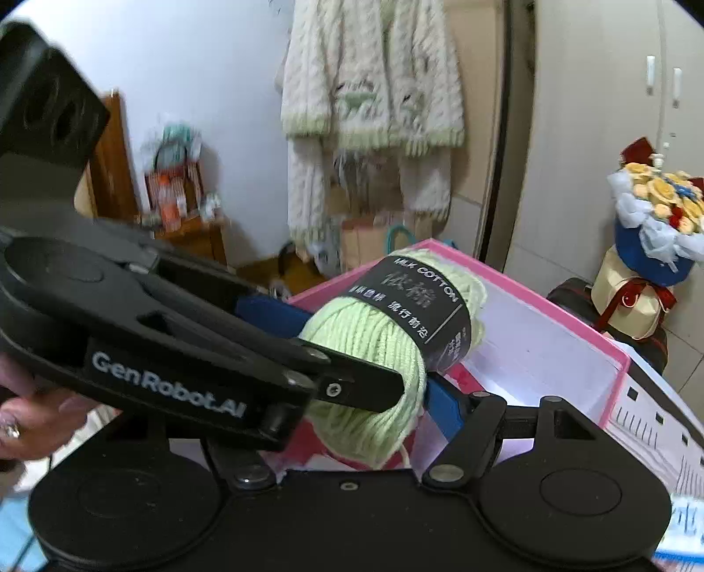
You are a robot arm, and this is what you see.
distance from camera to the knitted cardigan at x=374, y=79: 72.6 centimetres
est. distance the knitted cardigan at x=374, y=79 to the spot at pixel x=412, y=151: 26.4 centimetres
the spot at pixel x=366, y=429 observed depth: 12.9 centimetres
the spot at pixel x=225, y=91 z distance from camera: 107.0 centimetres
